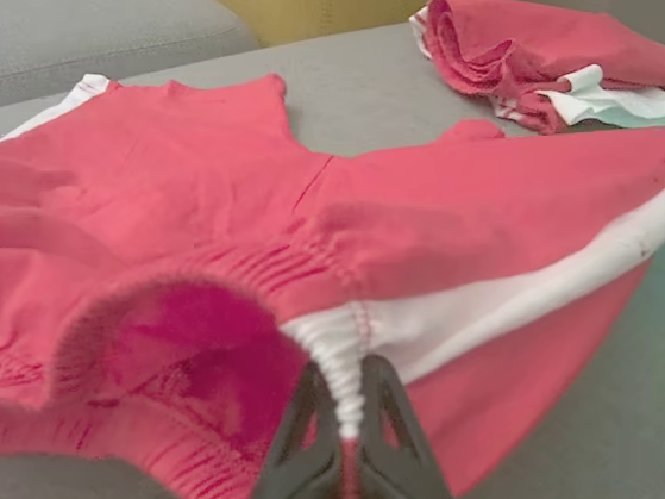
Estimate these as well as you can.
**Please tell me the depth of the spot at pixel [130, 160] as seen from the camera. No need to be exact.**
around 12 inches

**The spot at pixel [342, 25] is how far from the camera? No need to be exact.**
around 29 inches

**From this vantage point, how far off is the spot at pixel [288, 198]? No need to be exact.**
around 11 inches

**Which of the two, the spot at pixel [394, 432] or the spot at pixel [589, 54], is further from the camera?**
the spot at pixel [589, 54]

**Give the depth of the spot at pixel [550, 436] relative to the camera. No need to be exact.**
around 8 inches

